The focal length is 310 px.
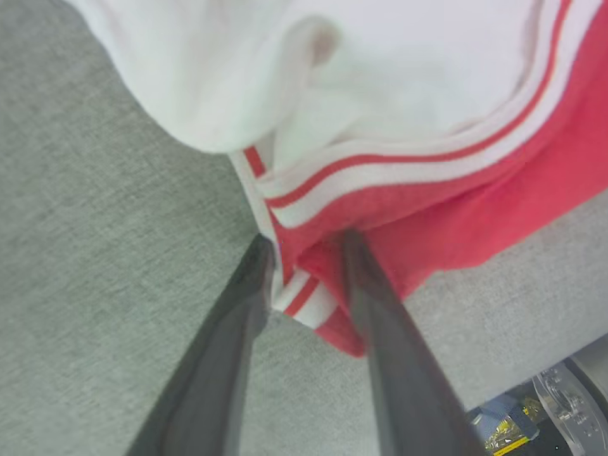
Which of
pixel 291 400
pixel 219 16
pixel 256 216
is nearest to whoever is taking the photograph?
pixel 219 16

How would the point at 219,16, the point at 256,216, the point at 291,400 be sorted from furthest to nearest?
the point at 291,400
the point at 256,216
the point at 219,16

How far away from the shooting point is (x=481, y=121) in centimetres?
8.8

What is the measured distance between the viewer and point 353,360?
126 millimetres

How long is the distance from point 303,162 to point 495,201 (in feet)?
0.21

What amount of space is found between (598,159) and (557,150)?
16mm

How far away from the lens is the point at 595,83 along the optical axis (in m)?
0.09

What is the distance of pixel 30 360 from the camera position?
0.11m

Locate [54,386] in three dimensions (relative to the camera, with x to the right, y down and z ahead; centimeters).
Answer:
(-9.3, 5.9, 11.8)

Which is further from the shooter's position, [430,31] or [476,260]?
[476,260]

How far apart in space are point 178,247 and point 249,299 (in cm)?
3.3

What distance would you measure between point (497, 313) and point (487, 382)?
0.04 m

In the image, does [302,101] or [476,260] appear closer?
[302,101]

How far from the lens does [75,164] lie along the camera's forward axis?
0.08 metres

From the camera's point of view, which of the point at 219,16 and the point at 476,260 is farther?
the point at 476,260

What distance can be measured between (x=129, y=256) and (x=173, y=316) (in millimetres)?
26

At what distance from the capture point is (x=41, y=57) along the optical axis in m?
0.07

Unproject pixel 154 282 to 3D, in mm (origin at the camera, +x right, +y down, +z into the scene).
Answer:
(-47, 17, 101)

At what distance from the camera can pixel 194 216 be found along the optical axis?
0.305 feet

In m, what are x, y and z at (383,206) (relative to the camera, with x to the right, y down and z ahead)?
(0.025, -0.007, 0.094)

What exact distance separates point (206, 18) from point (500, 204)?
0.10m

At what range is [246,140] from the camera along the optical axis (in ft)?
0.28

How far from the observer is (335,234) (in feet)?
0.33
